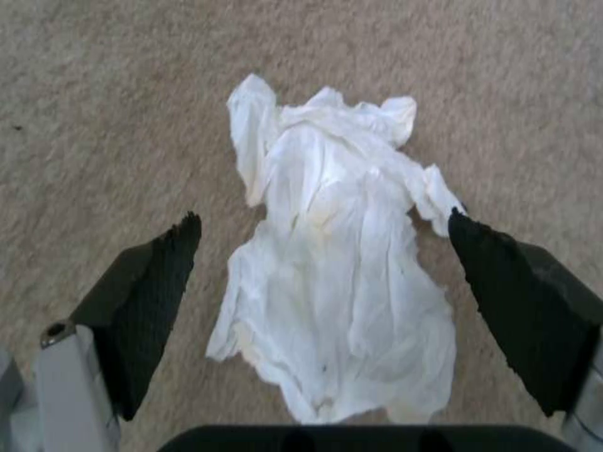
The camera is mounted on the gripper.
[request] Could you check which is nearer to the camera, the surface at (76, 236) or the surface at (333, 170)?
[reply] the surface at (333, 170)
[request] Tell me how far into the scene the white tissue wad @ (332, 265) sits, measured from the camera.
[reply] 11.3 cm
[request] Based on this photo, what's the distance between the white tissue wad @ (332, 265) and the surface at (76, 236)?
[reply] 11.8 cm
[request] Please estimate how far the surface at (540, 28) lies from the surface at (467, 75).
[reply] 4.5 cm
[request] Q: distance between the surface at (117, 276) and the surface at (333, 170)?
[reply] 7.6 cm
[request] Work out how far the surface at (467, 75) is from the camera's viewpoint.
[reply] 15.1 cm
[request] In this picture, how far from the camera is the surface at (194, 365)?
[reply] 12.0 cm
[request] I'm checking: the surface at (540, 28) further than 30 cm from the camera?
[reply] no
